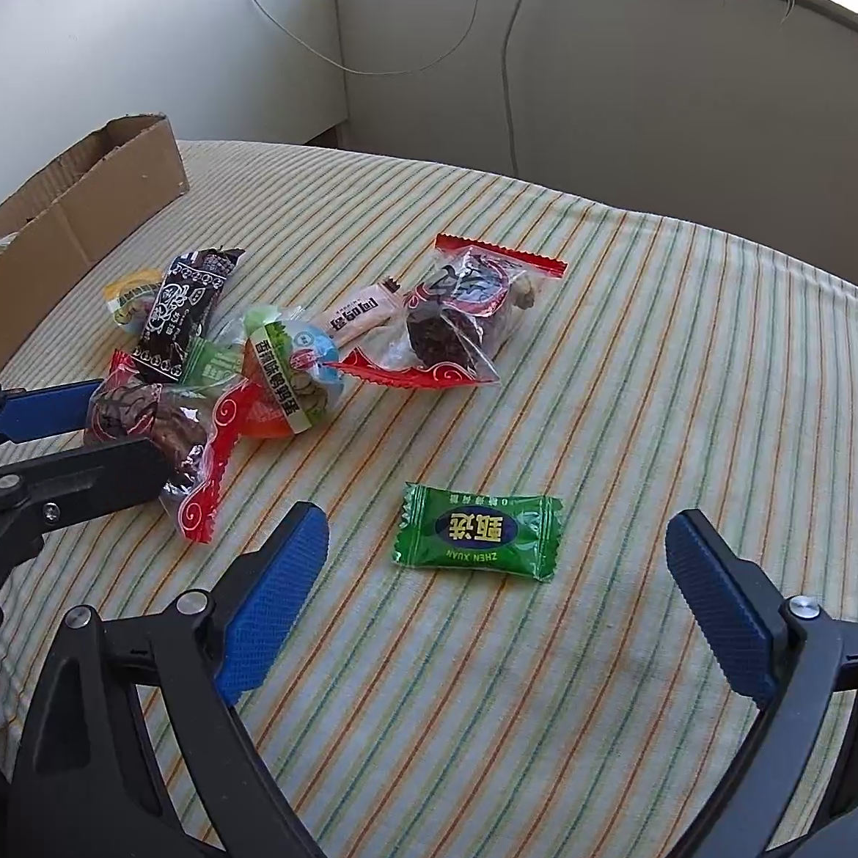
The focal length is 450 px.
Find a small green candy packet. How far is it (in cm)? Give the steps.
Location: (446, 531)
Endpoints: (401, 522), (559, 540)
Size in pixels = √((559 - 401)² + (540 - 522)²) = 159 px
Physical size ≈ 4.7 cm
Depth = focal length · physical size / size in pixels = 450 · 4.7 / 159 = 13.3 cm
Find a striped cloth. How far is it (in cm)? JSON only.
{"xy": [443, 723], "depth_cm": 9.4}
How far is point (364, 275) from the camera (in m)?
0.194
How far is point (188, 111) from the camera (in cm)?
37.6
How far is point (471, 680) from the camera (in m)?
0.102
